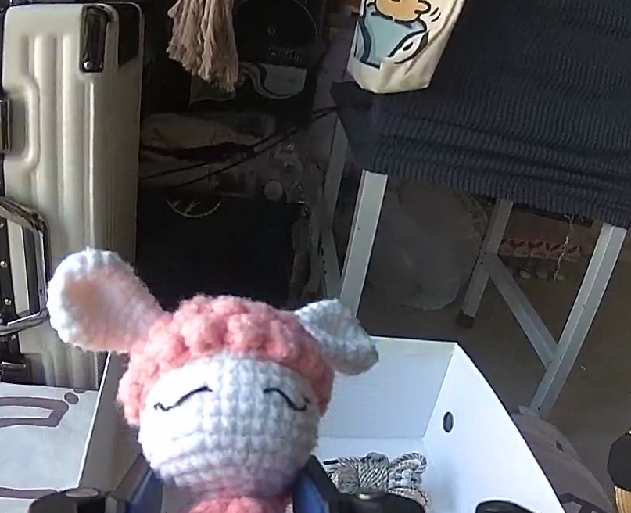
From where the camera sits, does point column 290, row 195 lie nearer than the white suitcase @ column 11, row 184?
No
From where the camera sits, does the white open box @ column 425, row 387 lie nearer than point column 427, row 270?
Yes
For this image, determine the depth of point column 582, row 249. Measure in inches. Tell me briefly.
From the lens, point column 582, row 249 is about 55 in away.
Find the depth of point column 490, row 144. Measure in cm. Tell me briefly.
Measured from the camera, point column 490, row 144 is 61 cm away.
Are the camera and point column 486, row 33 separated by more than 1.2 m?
No
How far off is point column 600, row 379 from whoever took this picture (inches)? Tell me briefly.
The camera is separated from point column 600, row 379 by 41 in.
